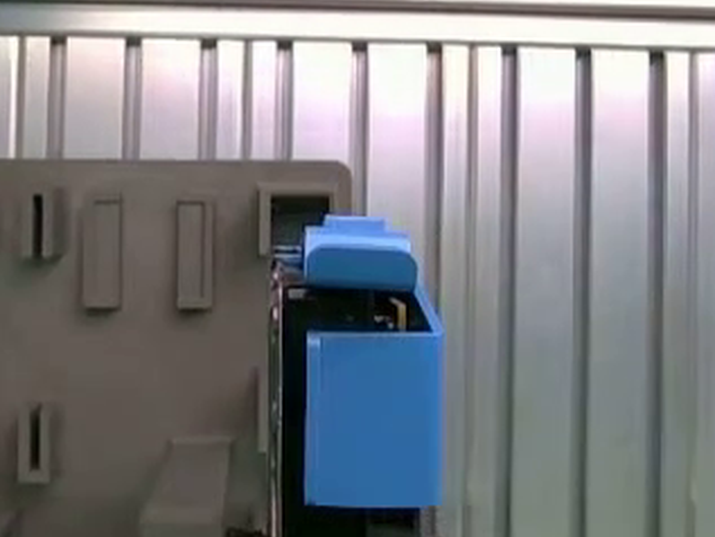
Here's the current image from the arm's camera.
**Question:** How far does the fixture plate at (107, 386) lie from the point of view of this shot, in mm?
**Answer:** I'd estimate 450mm.

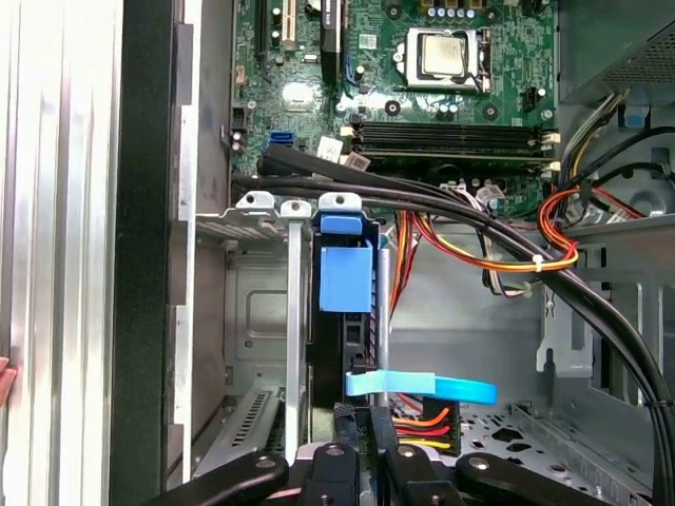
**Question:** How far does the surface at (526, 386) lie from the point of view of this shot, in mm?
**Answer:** I'd estimate 326mm.

